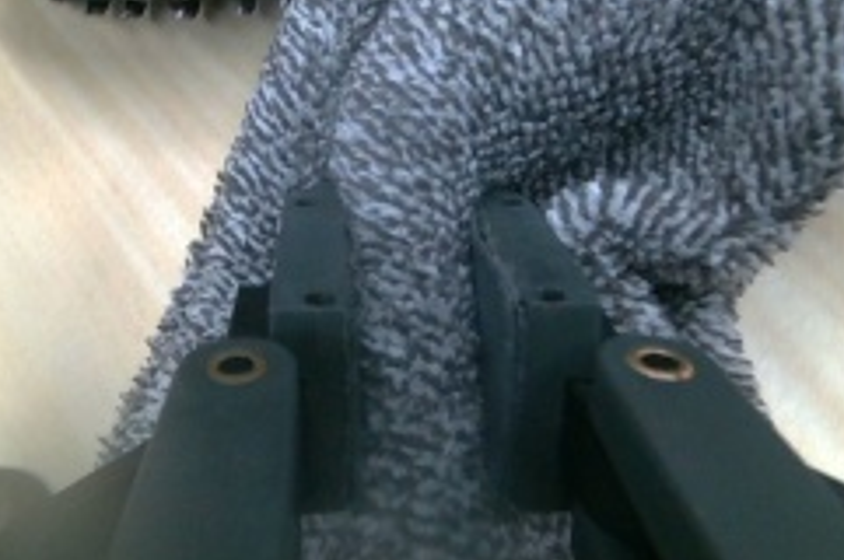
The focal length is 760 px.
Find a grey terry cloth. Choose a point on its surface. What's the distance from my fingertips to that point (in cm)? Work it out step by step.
Where the fingertips would meet: pixel (395, 246), depth ≈ 11.2 cm
Grey terry cloth: pixel (632, 22), depth ≈ 8.7 cm
Ahead = object depth - fingertip depth = 8.7 - 11.2 = -2.5 cm
Right of the fingertips ≈ 2.5 cm
Down from the fingertips ≈ -2.7 cm
Straight-line distance = √(ahead² + right² + down²) = √((-2.5)² + 2.5² + (-2.7)²) = 4.4 cm
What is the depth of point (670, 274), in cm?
9.1
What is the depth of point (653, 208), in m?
0.090
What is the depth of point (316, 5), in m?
0.103
